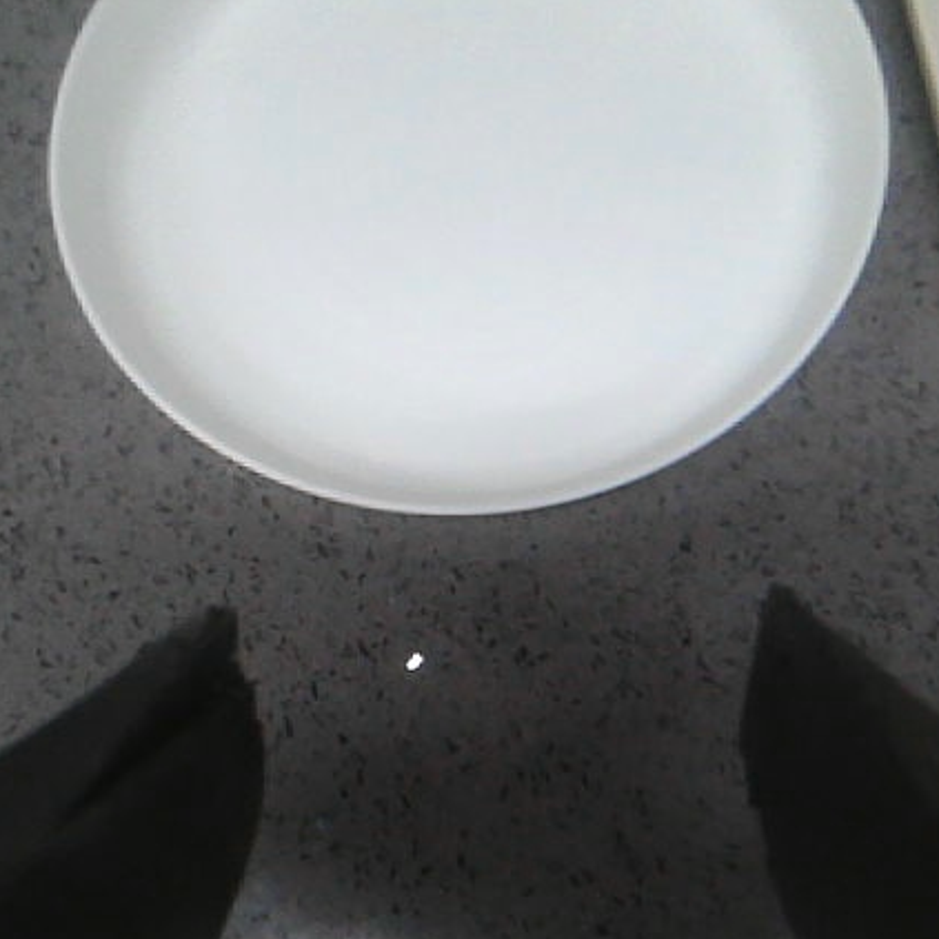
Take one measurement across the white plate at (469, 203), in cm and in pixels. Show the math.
Actual size ~ 17.4 cm
Opposite edges: (56, 235), (873, 235)
Apparent size = 873 - 56 = 817 px
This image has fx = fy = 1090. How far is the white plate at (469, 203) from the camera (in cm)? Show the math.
Depth = focal length * actual size / apparent size = 1090 * 17.4 / 817 = 23.2 cm
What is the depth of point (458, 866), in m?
0.208
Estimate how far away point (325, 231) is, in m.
0.255
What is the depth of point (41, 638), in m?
0.227
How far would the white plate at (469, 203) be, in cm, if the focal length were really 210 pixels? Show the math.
Depth = focal length * actual size / apparent size = 210 * 17.4 / 817 = 4.5 cm
